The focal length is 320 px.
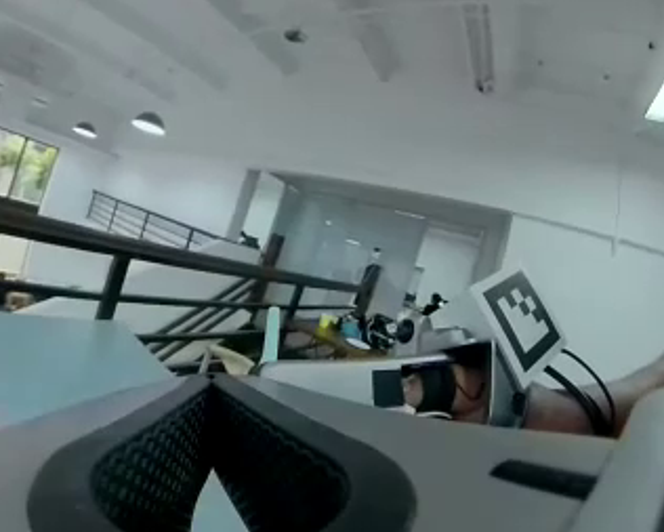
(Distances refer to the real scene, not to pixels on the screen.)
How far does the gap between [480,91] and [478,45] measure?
0.787m

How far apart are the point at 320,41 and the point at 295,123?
1.250m

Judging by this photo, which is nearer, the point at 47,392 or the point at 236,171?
the point at 47,392

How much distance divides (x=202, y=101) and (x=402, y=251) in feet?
14.996

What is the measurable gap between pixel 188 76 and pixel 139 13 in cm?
144.2

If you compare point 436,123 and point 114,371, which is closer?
point 114,371

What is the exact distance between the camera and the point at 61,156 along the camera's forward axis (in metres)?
4.999

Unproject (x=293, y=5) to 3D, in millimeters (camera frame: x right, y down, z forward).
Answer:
(-213, -2927, 2958)

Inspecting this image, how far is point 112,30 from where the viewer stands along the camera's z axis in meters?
3.131

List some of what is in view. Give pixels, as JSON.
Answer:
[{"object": "forearm", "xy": [631, 381]}]

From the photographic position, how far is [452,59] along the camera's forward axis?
11.137ft

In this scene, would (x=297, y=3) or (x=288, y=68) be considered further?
(x=288, y=68)

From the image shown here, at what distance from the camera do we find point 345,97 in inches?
164.94

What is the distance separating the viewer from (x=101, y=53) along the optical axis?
358.8 cm

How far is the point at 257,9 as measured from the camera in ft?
10.043

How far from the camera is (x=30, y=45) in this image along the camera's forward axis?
295.3 cm

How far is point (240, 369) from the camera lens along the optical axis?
126.3 centimetres

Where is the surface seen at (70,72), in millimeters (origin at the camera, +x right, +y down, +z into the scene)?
(-4746, -3747, 3943)
